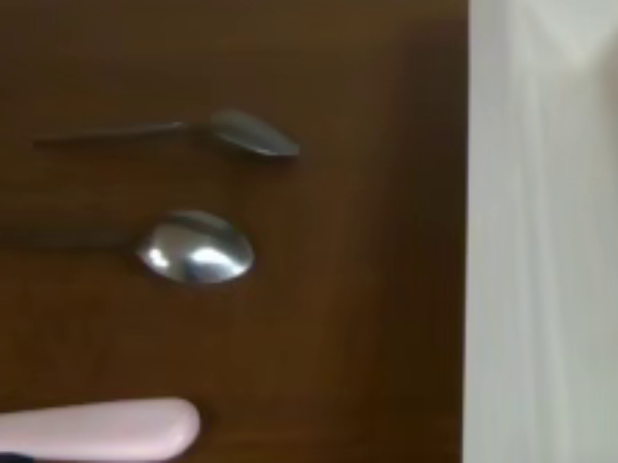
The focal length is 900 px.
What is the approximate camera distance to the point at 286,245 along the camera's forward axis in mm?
352

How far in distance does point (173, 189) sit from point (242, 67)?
9.8cm

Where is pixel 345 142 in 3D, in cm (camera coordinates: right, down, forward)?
(1.7, -3.9, 39.8)

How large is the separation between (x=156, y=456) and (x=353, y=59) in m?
0.236

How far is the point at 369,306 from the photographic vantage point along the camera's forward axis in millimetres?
319

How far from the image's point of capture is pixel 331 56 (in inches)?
18.03

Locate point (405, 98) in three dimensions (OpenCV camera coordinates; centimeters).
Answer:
(4.6, -6.2, 41.8)

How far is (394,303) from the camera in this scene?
1.043 feet

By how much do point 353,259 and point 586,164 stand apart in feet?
0.346

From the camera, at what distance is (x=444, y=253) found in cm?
33.3

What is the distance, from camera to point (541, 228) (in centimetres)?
33.3

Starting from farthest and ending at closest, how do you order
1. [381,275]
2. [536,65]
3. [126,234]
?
[536,65] → [126,234] → [381,275]

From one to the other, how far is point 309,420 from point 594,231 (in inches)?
5.01

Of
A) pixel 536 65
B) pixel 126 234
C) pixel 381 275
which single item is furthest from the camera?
pixel 536 65

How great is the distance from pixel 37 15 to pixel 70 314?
26.2 cm

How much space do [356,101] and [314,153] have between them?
0.140 ft

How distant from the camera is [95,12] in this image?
0.536m

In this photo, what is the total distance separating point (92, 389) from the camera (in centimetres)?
31.4

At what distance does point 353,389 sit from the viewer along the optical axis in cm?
29.2

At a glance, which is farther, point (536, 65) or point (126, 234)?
point (536, 65)

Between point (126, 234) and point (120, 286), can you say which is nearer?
point (120, 286)

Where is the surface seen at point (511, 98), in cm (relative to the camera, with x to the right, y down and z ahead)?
(7.1, -4.6, 30.6)
